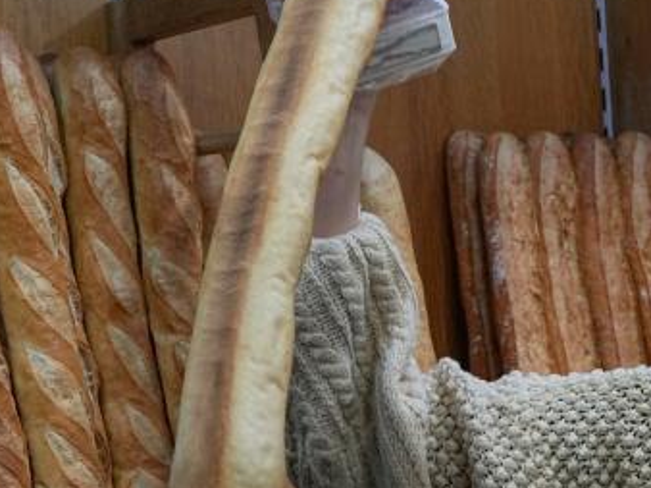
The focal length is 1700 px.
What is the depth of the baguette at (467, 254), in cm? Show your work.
Opposite edges: (462, 130), (478, 374)
Real size ≈ 36.6 cm
Size in pixels = sqrt((478 - 462)^2 + (374 - 130)^2) = 245 px
Depth = focal length * real size / size in pixels = 1700 * 36.6 / 245 = 254.0 cm
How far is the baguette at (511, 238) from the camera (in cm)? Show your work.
Opposite edges: (500, 132), (528, 371)
Real size ≈ 35.4 cm
Size in pixels = sqrt((528 - 500)^2 + (371 - 132)^2) = 241 px
Depth = focal length * real size / size in pixels = 1700 * 35.4 / 241 = 249.7 cm
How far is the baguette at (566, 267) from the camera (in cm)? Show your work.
Opposite edges: (550, 132), (577, 371)
Real size ≈ 35.9 cm
Size in pixels = sqrt((577 - 550)^2 + (371 - 132)^2) = 241 px
Depth = focal length * real size / size in pixels = 1700 * 35.9 / 241 = 253.2 cm
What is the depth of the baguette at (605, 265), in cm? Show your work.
Opposite edges: (588, 134), (622, 366)
Real size ≈ 35.5 cm
Size in pixels = sqrt((622 - 588)^2 + (366 - 134)^2) = 234 px
Depth = focal length * real size / size in pixels = 1700 * 35.5 / 234 = 257.9 cm
